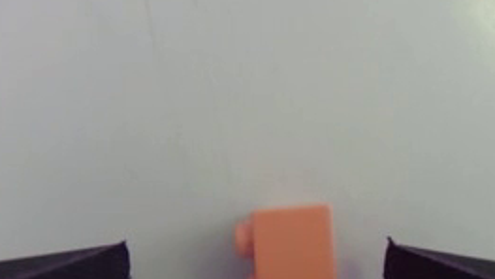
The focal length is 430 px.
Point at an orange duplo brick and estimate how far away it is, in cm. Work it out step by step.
Location: (283, 238)
Endpoints: (254, 274), (333, 268)
Span in the image = sqrt((333 - 254)^2 + (274 - 268)^2) = 79 px
Actual span ≈ 1.9 cm
Depth = focal length * actual span / span in the image = 430 * 1.9 / 79 = 10.3 cm
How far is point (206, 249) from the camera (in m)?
0.130
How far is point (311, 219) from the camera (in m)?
0.098
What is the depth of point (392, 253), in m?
0.102
